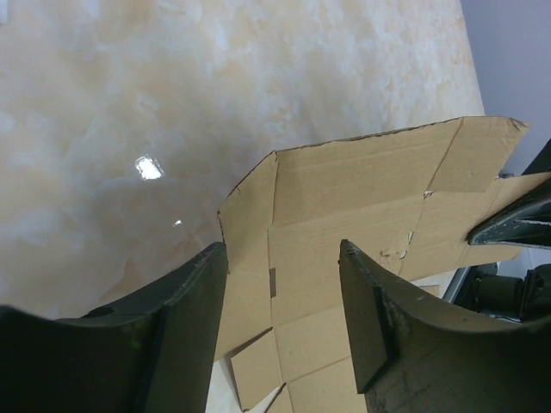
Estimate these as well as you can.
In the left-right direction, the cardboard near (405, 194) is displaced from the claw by 76 mm right.
